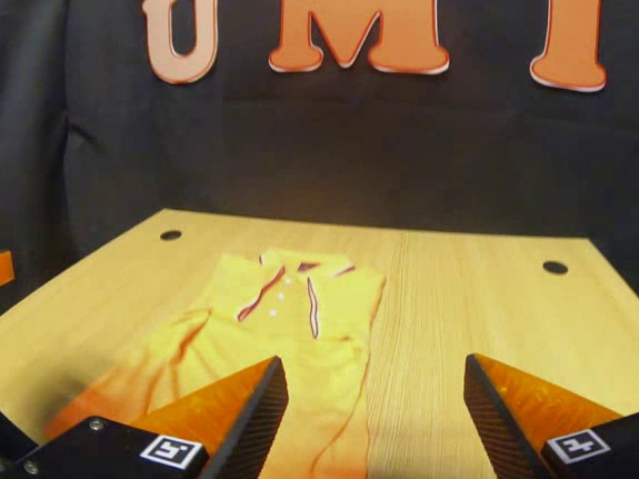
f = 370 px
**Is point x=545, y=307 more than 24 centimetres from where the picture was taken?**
Yes.

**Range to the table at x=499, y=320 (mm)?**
442 millimetres.

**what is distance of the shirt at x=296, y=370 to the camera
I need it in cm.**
38 centimetres.

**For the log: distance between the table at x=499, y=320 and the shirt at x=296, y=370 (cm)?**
29 centimetres.

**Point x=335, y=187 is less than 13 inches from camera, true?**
No.

